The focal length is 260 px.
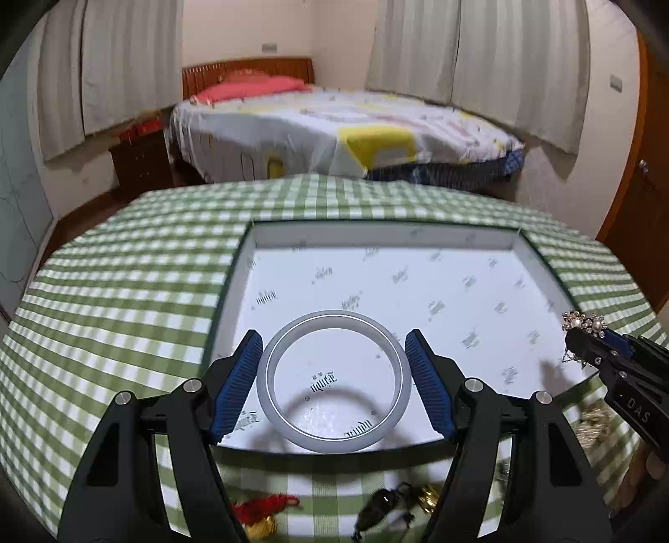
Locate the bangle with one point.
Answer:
[333,376]

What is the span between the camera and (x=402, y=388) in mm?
106

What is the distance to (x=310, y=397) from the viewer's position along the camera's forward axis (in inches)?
6.10

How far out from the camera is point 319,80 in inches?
85.85

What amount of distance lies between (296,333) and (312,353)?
0.061 metres

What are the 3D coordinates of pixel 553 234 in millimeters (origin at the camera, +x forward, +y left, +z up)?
(343, -402, 64)

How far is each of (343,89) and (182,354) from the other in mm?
2611

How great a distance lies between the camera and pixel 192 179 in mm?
1690

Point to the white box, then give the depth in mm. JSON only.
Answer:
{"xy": [418, 240], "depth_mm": 275}

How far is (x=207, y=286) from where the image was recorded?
228 mm

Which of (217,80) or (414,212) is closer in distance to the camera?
(414,212)

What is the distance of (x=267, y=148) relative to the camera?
23.75 inches

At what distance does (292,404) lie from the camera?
15.0 cm

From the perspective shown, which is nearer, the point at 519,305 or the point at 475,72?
the point at 519,305

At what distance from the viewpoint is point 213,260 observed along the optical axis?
0.841 feet

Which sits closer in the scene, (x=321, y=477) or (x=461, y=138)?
(x=321, y=477)

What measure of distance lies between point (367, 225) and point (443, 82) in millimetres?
1731

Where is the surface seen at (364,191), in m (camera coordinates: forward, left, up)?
(0.415, -0.051, 0.130)

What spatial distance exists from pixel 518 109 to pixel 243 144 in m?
1.480
